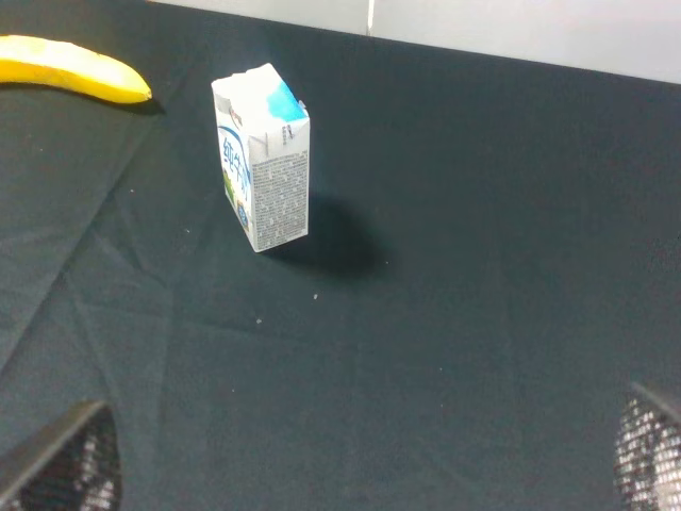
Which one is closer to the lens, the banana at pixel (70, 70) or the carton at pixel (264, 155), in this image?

The carton.

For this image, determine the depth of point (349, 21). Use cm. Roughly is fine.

66 centimeters.

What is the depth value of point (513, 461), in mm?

383 millimeters.

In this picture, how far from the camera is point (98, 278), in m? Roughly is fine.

0.44 meters.

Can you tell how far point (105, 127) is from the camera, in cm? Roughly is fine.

54 centimeters.

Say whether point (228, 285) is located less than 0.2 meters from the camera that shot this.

Nope.

